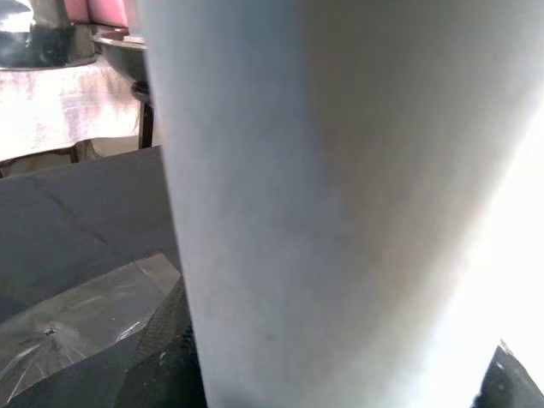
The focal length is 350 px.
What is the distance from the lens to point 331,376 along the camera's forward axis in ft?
0.206

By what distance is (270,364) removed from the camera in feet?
0.206

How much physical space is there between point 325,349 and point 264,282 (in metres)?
0.017

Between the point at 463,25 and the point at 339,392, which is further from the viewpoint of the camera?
the point at 339,392

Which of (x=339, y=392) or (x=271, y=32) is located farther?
(x=339, y=392)

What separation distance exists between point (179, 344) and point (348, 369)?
0.032 metres

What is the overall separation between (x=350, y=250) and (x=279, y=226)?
1.1 centimetres

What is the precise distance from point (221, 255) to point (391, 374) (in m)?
0.037

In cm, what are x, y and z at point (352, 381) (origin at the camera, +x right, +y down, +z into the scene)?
(1.5, 3.2, 6.3)

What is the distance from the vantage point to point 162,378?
2.41 inches

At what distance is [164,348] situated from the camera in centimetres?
6.5

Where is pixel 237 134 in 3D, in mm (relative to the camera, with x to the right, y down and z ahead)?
(-5, -10, 48)

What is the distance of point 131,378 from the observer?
6.1 cm

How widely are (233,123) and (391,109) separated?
2.1cm

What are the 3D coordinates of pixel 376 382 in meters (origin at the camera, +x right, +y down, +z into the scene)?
(0.019, 0.032, 0.063)

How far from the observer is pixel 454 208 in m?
0.049

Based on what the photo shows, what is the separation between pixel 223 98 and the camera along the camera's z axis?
0.047 meters

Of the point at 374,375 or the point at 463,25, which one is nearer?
the point at 463,25

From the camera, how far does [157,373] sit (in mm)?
62

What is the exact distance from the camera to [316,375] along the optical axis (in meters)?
0.063
